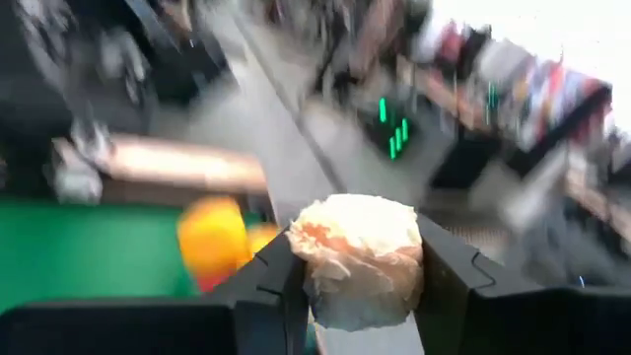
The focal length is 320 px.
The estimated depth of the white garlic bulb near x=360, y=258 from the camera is 81 millimeters.
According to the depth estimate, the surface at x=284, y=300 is 61 millimeters from the camera.
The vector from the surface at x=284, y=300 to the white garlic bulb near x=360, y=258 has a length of 27 millimeters.
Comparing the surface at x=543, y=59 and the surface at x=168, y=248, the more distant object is the surface at x=543, y=59.
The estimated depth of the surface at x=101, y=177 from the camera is 528 millimeters.
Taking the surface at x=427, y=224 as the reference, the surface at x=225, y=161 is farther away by 613 millimeters.
